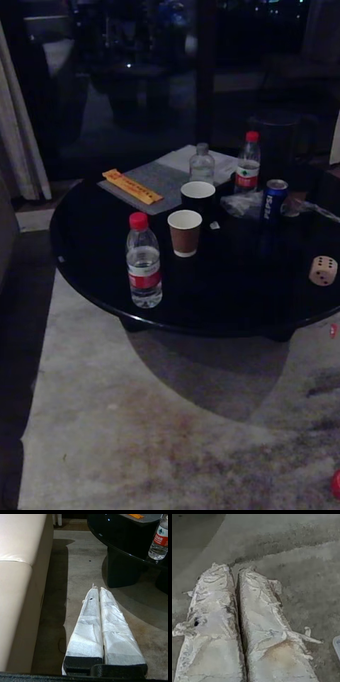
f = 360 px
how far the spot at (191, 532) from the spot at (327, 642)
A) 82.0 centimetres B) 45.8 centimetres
B) 45.8 centimetres
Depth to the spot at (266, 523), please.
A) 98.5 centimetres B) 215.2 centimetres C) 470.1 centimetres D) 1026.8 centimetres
A) 98.5 centimetres
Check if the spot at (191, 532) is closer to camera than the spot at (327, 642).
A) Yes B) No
B) No
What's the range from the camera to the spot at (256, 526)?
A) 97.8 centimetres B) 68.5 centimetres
A) 97.8 centimetres
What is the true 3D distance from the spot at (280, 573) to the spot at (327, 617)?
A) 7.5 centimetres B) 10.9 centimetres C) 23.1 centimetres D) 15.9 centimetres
D) 15.9 centimetres
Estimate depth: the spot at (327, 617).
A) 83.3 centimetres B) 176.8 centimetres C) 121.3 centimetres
A) 83.3 centimetres
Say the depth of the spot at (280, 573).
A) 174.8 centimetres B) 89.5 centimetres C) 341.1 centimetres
B) 89.5 centimetres
